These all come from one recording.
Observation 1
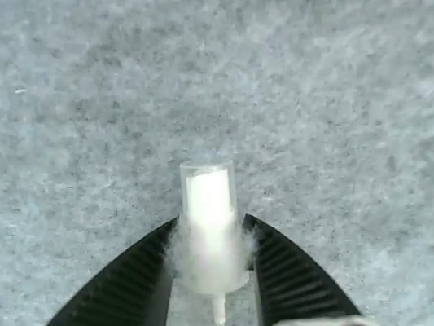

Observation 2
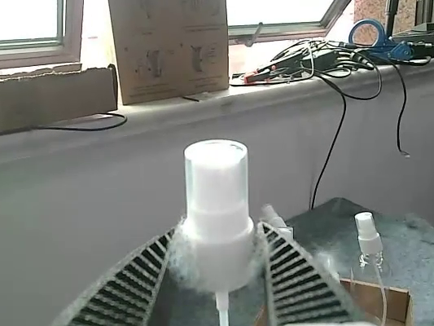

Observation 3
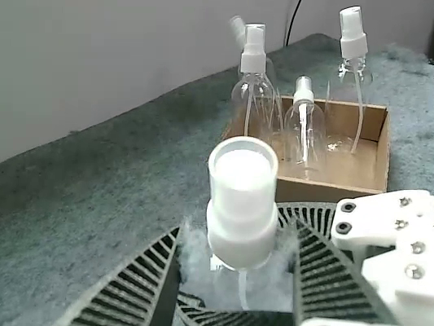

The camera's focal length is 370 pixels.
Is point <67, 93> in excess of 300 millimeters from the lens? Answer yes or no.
Yes.
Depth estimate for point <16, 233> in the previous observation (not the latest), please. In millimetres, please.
428
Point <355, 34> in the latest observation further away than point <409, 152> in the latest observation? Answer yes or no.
No.
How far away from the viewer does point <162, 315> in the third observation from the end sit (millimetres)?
101
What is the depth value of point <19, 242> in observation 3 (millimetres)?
332
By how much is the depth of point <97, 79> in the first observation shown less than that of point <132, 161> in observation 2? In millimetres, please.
392
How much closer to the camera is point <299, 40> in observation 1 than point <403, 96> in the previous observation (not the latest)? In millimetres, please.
809
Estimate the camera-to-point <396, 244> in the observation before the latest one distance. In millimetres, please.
648
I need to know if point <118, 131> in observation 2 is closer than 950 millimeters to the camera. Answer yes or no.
Yes.
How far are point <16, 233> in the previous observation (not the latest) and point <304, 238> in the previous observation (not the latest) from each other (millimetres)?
484
